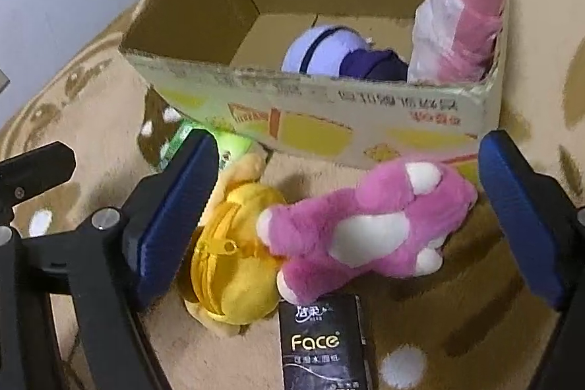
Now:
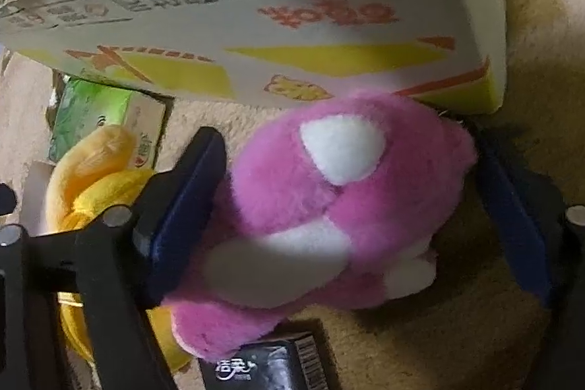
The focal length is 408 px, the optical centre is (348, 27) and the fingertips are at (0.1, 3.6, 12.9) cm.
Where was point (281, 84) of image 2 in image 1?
[378, 149]
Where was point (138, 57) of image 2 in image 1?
[298, 119]
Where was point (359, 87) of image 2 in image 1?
[423, 155]
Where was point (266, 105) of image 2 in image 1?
[349, 164]
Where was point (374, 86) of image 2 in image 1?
[431, 155]
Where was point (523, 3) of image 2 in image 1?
[507, 129]
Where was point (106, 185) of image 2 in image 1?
[250, 188]
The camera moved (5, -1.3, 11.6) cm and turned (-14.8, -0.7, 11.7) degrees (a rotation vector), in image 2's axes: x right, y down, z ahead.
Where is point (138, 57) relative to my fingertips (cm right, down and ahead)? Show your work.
Match in image 1: (298, 119)
Lens distortion: too large to triangulate
Estimated depth: about 12.0 cm
Right of the camera: about -6.8 cm
Down from the camera: about 1.0 cm
From the fingertips = (right, down, depth) - fingertips = (-6.8, 1.0, 12.0) - (0.1, 3.6, 12.9) = (-6.9, -2.6, -0.9) cm
Between the fingers? no
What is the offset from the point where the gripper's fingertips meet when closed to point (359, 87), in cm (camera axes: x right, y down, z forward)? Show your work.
Match in image 1: (423, 155)
Lens distortion: too large to triangulate
Estimated depth: about 11.2 cm
Right of the camera = (x - centre x) * depth / focal length = (359 - 348) * 11.2 / 408 = 0.3 cm
Down from the camera = (y - centre y) * depth / focal length = (87 - 27) * 11.2 / 408 = 1.6 cm
From the fingertips = (right, down, depth) - fingertips = (0.3, 1.6, 11.2) - (0.1, 3.6, 12.9) = (0.2, -2.0, -1.7) cm
Between the fingers? no
